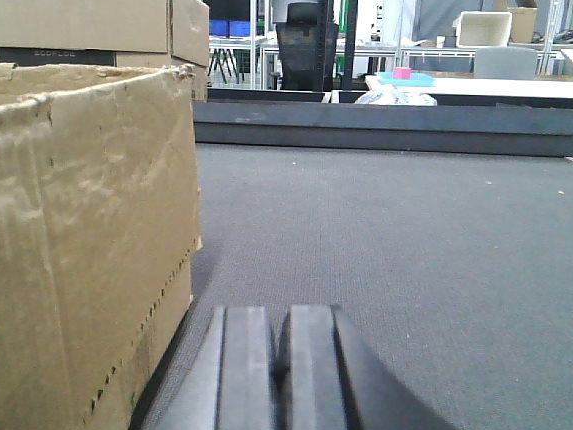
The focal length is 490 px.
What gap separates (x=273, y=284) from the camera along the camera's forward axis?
1.524ft

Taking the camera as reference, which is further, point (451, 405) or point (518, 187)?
point (518, 187)

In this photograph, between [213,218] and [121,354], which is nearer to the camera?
[121,354]

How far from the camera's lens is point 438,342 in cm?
38.3

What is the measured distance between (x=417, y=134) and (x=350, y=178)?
0.25m

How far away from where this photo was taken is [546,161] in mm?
838

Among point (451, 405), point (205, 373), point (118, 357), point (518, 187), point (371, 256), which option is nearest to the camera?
point (205, 373)

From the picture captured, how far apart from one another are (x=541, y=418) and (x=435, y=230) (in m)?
0.31

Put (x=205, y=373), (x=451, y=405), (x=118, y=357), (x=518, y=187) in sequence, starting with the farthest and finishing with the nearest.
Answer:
(x=518, y=187) > (x=451, y=405) > (x=118, y=357) > (x=205, y=373)

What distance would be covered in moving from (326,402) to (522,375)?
1.051ft

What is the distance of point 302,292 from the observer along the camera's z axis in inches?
17.77

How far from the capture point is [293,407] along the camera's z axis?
0.08 meters

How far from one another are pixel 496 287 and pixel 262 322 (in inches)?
16.51

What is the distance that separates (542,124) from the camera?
0.92 meters

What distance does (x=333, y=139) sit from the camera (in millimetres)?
972

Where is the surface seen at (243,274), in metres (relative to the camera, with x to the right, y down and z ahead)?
(-0.042, 0.059, 0.483)

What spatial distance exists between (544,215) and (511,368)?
0.35 meters

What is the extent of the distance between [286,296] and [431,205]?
312 millimetres

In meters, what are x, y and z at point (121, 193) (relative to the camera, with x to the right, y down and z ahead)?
(-0.074, -0.010, 0.221)

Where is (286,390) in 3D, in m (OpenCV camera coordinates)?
(0.000, 0.029, 0.083)

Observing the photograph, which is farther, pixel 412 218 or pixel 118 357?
pixel 412 218

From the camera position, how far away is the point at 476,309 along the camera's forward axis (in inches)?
16.92

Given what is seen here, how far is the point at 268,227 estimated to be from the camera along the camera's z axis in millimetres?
597
